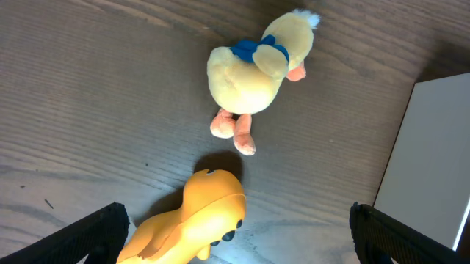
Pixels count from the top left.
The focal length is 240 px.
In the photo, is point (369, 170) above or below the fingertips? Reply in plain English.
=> Point (369, 170) appears above the fingertips in the photo.
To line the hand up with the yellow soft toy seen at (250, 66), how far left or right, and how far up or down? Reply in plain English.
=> Move 1.2cm to the right and 3.3cm up.
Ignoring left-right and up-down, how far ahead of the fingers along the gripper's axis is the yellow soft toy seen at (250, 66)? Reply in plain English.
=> Roughly 13.9cm ahead of the tips.
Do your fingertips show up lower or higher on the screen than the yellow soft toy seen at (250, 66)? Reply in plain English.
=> The fingertips are lower in the shot.
